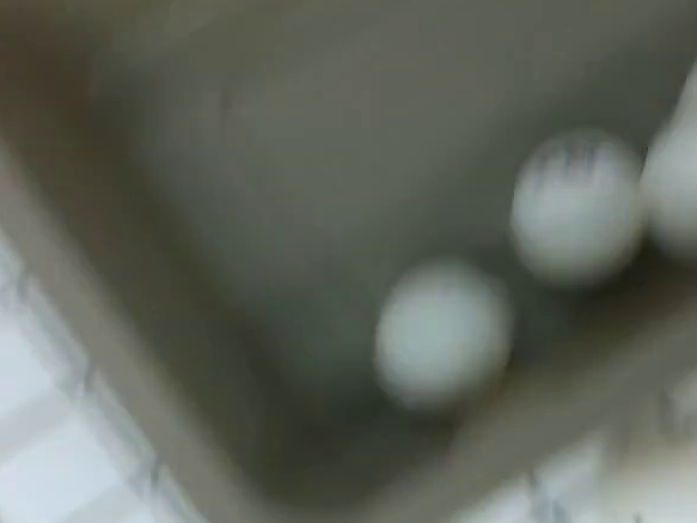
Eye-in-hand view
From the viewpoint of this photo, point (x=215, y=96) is 35 cm away.
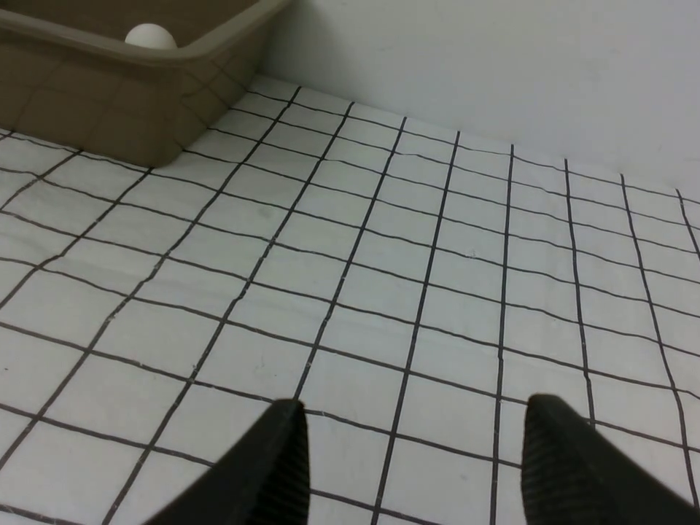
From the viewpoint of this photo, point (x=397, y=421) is 31 cm away.
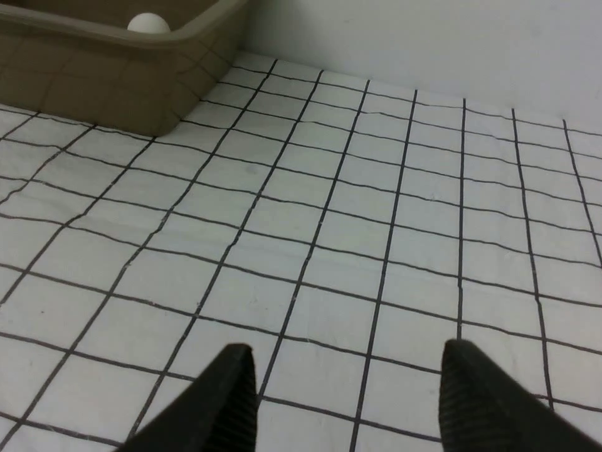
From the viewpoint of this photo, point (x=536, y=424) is 8 cm away.
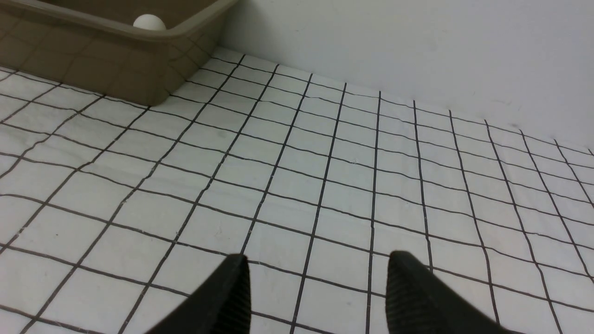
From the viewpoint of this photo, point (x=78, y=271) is 27 cm away.
